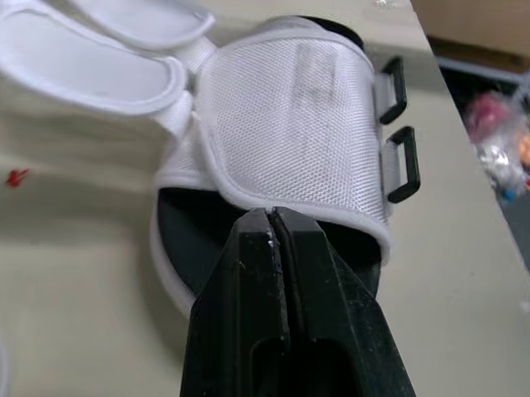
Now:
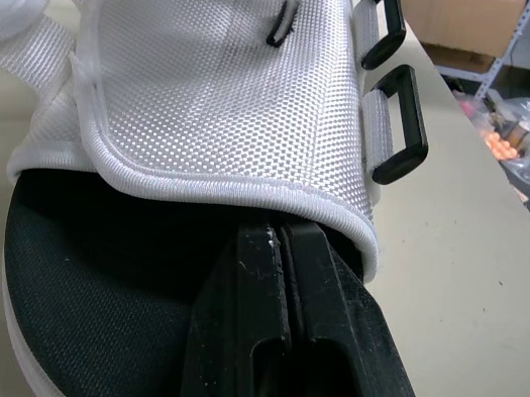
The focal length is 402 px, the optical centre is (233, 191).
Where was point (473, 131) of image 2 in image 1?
[465, 148]
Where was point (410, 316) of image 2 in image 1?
[391, 274]
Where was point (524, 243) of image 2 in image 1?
[484, 234]
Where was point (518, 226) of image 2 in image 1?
[483, 221]
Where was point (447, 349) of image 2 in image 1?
[413, 295]
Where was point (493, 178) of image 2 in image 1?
[472, 185]
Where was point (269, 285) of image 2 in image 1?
on the gripper
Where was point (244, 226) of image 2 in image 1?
on the gripper
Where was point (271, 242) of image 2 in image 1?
on the gripper
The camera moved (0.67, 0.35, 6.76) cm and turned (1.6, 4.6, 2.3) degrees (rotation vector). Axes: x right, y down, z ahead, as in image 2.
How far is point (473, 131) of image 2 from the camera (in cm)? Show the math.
Same point in image 1: (465, 148)
Lens distortion: small
With the camera's turn undone = (465, 148) rotated by (-1.6, -4.6, -2.3) degrees = (422, 153)
Shift in x = 422 - 473 = -51 px
Pixels from centre = 422 - 233 = 189 px
Depth = (focal length * move right - pixels from centre * move ahead) / shift = (402 * 0.67 - 189 * 6.76) / (-51) = (269.34 - 1277.64) / (-51) = -1008.3 / (-51) = 19.8 cm
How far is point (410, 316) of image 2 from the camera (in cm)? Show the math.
Same point in image 1: (391, 274)
Lens distortion: small
With the camera's turn undone = (391, 274) rotated by (-1.6, -4.6, -2.3) degrees = (359, 278)
Shift in x = 359 - 410 = -51 px
Pixels from centre = 359 - 233 = 126 px
Depth = (focal length * move right - pixels from centre * move ahead) / shift = (402 * 0.67 - 126 * 6.76) / (-51) = (269.34 - 851.76) / (-51) = -582.42 / (-51) = 11.4 cm
